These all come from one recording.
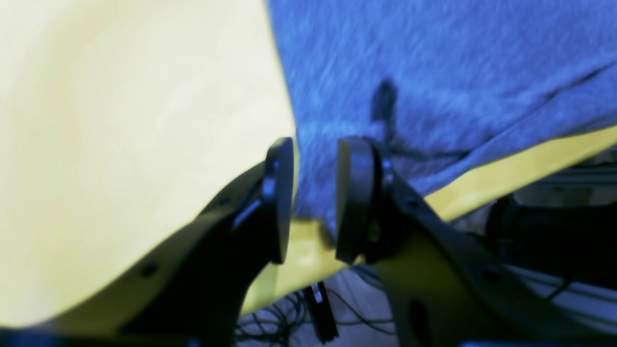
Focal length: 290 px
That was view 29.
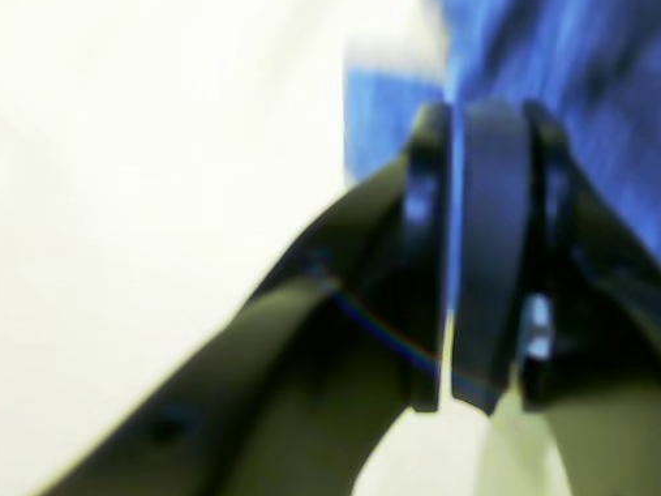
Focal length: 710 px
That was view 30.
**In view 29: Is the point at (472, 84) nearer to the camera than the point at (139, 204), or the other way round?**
point at (139, 204)

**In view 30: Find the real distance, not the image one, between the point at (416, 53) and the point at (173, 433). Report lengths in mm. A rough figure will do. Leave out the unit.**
143

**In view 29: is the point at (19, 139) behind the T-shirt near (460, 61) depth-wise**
No

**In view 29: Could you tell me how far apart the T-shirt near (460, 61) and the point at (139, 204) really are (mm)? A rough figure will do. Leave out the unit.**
239

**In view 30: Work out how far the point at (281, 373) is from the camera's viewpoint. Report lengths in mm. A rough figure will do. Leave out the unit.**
72

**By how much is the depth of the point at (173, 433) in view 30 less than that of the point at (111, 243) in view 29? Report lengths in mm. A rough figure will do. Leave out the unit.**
88

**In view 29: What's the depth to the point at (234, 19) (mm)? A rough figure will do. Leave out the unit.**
173

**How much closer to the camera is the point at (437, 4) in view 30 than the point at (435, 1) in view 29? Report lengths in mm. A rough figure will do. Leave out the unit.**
28

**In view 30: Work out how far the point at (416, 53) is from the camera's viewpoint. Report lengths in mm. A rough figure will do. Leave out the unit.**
188

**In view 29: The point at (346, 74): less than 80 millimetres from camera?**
No

